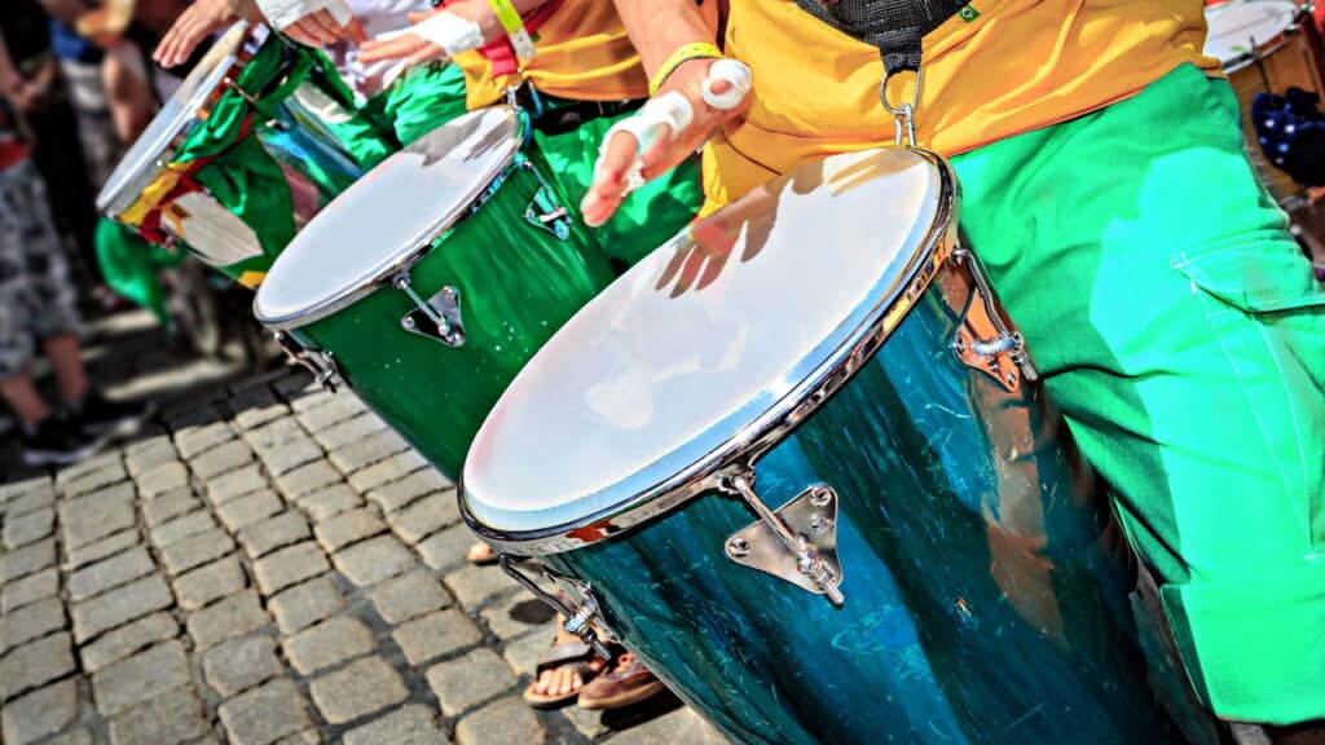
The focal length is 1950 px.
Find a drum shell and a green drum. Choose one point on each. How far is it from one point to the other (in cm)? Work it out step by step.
Drum shell: pixel (918, 569), depth ≈ 121.7 cm
Green drum: pixel (436, 278), depth ≈ 175.7 cm
Difference across the image ≈ 41.7 cm
Depth difference = 175.7 − 121.7 = 54.0 cm
Straight-line distance = √(difference across the image² + depth difference²) = √(41.7² + 54.0²) = 68.2 cm
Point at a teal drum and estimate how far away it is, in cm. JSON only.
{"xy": [822, 483], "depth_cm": 119.3}
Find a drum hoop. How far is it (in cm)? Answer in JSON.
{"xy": [764, 423], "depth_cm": 116.9}
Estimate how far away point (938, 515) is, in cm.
121.7
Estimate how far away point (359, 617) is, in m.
2.44
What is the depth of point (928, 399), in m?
1.21
